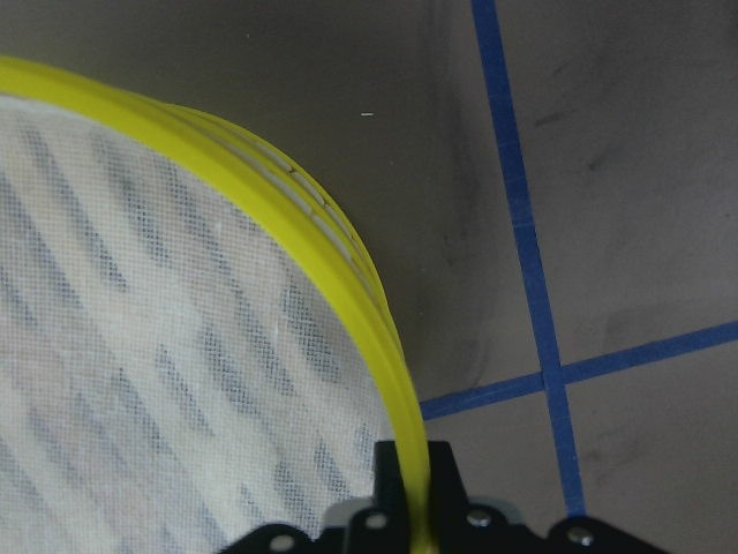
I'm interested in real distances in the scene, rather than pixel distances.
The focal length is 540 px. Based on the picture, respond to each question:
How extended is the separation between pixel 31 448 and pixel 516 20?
238 mm

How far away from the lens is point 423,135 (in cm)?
23.4

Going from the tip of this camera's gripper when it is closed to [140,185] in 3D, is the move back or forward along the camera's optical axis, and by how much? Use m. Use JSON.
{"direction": "back", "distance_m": 0.019}

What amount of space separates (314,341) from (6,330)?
0.286 feet

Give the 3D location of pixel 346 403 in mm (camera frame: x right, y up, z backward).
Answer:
(-7, -37, -157)

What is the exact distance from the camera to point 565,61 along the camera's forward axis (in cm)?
23.1

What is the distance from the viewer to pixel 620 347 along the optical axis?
259 millimetres

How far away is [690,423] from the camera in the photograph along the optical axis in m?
0.269

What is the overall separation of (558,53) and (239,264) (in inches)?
6.69

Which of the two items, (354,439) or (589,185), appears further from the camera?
(589,185)

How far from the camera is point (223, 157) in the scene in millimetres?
104

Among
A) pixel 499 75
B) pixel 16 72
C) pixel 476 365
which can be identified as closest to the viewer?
pixel 16 72

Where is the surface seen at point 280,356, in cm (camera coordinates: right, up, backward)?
(-2.6, -2.3, -15.6)

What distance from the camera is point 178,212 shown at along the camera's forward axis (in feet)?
0.471

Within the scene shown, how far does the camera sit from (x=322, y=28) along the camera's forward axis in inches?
8.77

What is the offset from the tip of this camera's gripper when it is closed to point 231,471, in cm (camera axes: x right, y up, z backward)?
(-5.5, -0.2, -0.4)

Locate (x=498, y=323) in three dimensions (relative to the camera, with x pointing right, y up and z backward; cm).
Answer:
(6.0, -2.2, -25.3)

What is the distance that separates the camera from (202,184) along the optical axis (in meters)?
0.140

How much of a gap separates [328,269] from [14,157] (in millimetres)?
93

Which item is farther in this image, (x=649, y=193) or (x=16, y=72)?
(x=649, y=193)

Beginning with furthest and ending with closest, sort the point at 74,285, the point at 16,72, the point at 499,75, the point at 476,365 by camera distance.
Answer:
the point at 476,365 → the point at 499,75 → the point at 74,285 → the point at 16,72

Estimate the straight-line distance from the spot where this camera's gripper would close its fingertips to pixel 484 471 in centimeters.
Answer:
12.3

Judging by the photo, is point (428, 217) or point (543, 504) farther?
point (543, 504)

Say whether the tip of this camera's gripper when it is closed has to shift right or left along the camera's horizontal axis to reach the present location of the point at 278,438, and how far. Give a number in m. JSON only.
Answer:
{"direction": "left", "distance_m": 0.040}

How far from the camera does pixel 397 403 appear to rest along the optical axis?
0.396ft

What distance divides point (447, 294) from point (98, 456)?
153 millimetres

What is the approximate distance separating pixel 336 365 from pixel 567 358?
0.485 feet
